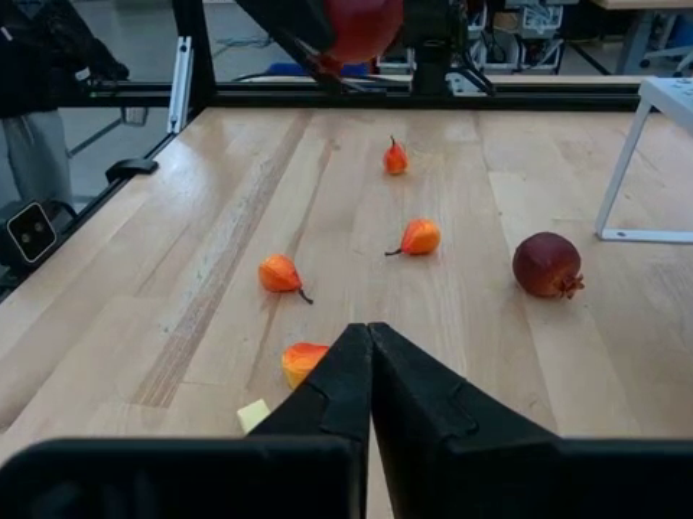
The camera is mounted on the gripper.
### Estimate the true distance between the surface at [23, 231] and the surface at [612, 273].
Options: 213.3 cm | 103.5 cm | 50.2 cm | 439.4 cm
50.2 cm

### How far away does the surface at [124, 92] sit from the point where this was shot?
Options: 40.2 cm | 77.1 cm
77.1 cm

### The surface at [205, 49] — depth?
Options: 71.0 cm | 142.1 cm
71.0 cm

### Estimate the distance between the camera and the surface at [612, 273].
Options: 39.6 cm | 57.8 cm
39.6 cm

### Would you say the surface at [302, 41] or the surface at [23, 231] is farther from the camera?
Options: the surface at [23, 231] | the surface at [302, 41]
the surface at [23, 231]

